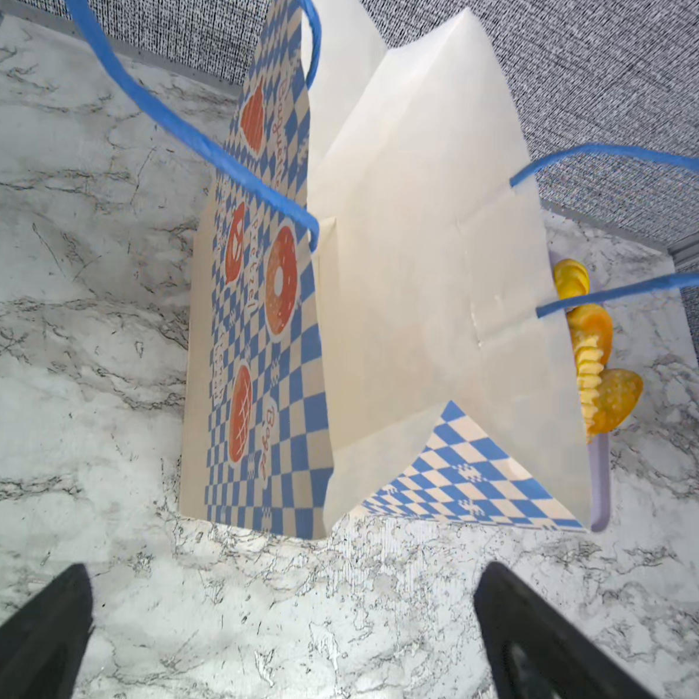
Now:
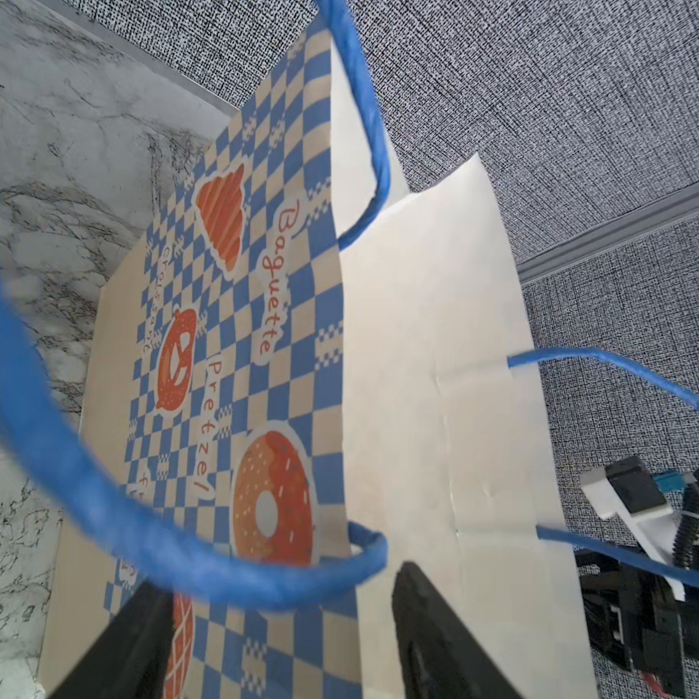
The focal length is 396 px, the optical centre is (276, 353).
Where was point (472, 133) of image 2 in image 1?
[607, 99]
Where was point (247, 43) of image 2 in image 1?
hidden
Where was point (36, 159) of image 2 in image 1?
[194, 201]
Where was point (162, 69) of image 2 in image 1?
hidden
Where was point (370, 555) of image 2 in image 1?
moved
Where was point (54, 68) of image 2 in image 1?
[204, 129]
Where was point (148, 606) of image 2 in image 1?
on the gripper
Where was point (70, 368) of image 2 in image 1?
hidden
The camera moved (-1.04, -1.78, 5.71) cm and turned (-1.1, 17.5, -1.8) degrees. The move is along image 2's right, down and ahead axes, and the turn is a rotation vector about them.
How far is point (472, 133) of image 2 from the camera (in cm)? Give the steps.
In image 1: (607, 99)
Lens distortion: small, but non-square pixels can throw off triangulation
Depth ≈ 60.4 cm
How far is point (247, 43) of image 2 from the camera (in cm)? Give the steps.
In image 1: hidden, so can't triangulate
Depth ≈ 46.2 cm
